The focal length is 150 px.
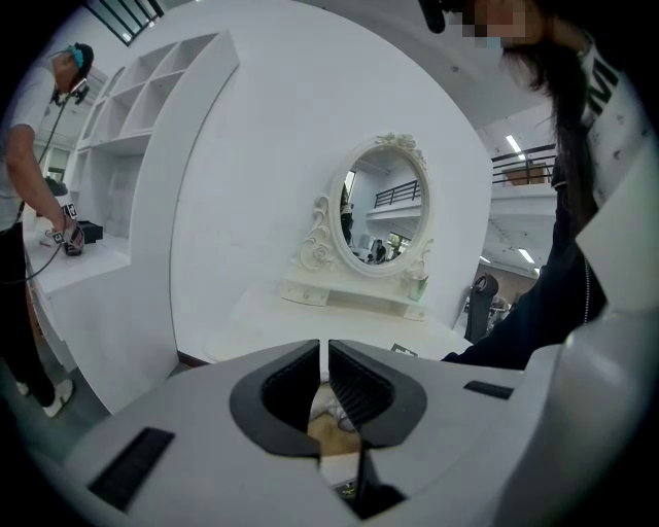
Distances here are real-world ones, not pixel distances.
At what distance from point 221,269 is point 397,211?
0.856m

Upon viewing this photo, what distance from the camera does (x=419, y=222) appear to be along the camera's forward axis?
2.300 ft

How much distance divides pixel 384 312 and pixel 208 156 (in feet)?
3.459

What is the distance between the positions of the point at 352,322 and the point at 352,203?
1.573ft

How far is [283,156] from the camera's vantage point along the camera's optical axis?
0.552 meters

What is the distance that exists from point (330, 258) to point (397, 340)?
39.8cm

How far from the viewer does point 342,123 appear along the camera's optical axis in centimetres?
54.0

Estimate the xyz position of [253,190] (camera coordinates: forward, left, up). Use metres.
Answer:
(0.569, 0.299, 0.298)

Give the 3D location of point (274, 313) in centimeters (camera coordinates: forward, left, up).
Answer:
(44.6, 15.9, -15.2)

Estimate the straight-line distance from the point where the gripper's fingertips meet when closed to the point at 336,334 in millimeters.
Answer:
354

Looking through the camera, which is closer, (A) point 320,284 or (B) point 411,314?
(A) point 320,284

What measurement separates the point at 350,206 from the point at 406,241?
0.330m

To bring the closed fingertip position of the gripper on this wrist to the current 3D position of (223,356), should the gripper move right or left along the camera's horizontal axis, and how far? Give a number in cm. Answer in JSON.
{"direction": "left", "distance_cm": 20.6}

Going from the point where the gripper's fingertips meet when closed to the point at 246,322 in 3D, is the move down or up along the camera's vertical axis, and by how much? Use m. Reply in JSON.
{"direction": "down", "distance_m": 0.100}

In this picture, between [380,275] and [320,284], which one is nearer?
[320,284]

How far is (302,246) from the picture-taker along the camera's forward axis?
2.026ft

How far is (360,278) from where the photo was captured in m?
0.677

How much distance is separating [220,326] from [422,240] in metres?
0.862

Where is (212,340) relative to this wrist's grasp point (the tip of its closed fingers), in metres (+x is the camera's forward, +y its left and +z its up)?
(0.154, 0.248, -0.108)

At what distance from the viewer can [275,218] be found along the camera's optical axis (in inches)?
23.54

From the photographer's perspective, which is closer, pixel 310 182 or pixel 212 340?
pixel 212 340

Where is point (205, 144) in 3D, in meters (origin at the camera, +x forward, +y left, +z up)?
(0.494, 0.554, 0.544)

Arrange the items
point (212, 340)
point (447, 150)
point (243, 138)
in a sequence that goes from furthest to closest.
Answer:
point (447, 150)
point (243, 138)
point (212, 340)

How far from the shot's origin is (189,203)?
54.3cm

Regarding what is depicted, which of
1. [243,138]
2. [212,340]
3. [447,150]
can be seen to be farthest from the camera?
[447,150]

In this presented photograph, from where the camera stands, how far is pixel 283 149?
0.546m

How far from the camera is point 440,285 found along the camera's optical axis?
2.597 ft
